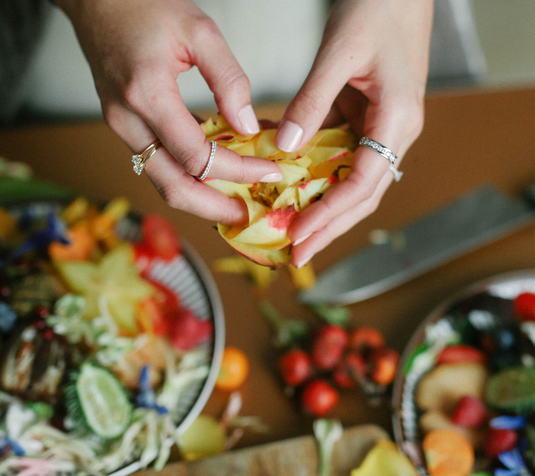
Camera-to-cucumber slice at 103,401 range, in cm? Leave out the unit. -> 37.9
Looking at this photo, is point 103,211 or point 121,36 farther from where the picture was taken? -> point 103,211
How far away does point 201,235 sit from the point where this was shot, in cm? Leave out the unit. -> 49.5
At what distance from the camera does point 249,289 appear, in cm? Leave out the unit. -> 46.7
